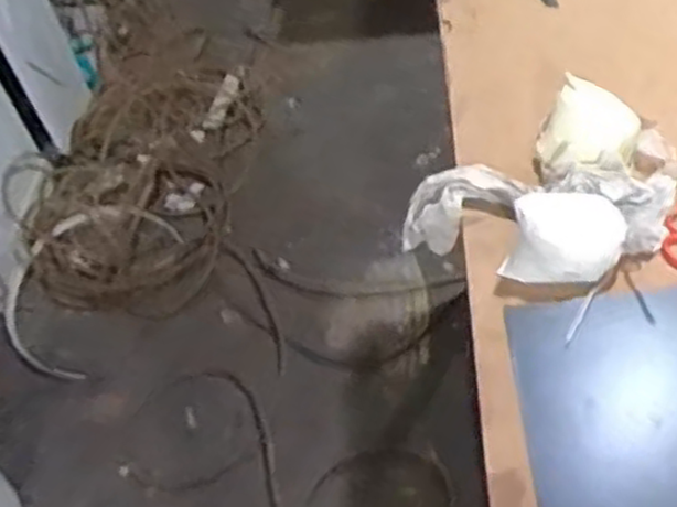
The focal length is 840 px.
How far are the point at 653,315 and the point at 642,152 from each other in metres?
0.21

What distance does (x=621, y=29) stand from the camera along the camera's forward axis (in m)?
1.12

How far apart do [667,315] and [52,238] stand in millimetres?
1514

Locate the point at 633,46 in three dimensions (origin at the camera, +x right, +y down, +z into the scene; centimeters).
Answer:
(40.2, -28.3, 108.2)

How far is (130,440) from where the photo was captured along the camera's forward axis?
186.3cm

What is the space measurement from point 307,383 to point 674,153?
3.748 feet

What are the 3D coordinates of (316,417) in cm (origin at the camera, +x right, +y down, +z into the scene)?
(-3.3, 34.2, 185.6)

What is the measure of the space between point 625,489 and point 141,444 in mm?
1316

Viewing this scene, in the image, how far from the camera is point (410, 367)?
182.8cm

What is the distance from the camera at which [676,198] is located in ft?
2.92

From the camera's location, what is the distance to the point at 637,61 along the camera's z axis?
1.06 metres

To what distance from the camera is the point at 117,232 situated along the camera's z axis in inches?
81.52

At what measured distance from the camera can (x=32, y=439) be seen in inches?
72.85

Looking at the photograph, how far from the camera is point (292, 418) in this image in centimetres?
186.2

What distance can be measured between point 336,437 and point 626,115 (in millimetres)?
1078

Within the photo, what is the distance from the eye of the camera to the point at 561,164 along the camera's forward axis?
3.027ft

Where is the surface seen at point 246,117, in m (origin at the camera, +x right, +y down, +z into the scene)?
(-0.266, -0.423, 2.650)

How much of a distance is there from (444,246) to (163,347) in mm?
1155
